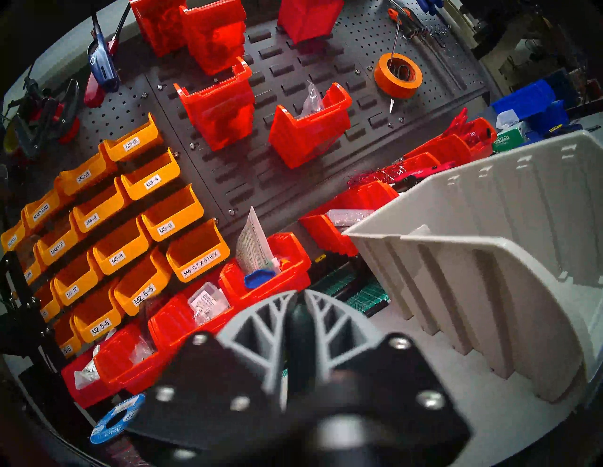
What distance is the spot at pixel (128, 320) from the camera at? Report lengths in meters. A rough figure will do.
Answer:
About 0.35 meters.
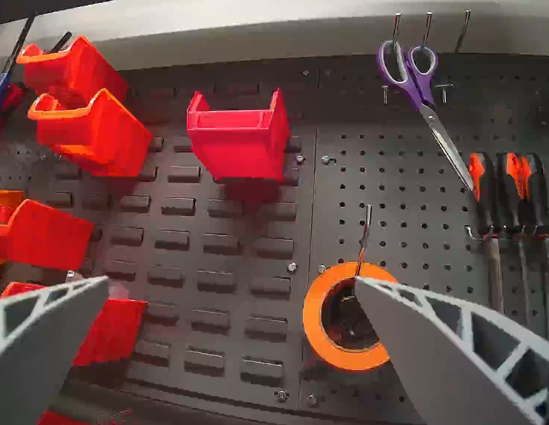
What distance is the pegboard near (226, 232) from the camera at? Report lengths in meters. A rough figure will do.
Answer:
About 0.49 meters.
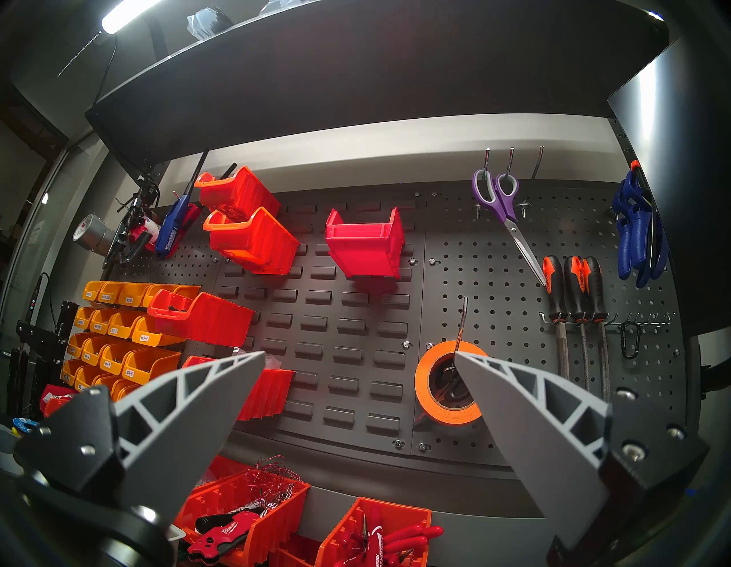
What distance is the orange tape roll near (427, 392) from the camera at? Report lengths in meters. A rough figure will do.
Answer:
About 0.37 meters.
